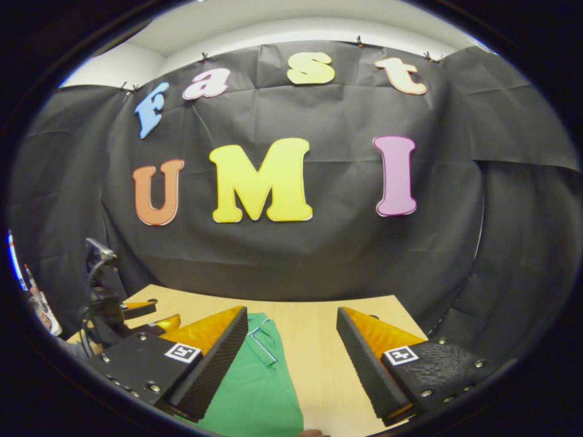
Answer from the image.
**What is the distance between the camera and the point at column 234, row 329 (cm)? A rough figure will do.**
The camera is 11 cm from the point at column 234, row 329.

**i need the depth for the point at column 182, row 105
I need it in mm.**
It's 668 mm away.

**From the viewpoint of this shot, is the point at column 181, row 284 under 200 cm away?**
Yes

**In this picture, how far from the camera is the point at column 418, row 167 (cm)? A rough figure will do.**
I'd estimate 61 cm.

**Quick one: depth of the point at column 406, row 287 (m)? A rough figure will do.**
Looks like 0.66 m.

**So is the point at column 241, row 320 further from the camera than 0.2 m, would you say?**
No

